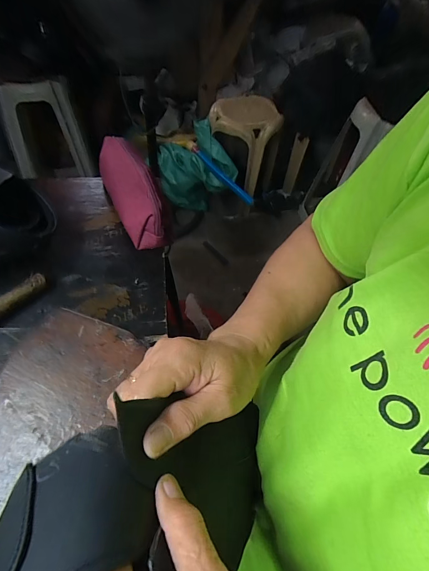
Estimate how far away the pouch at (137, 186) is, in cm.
47.5
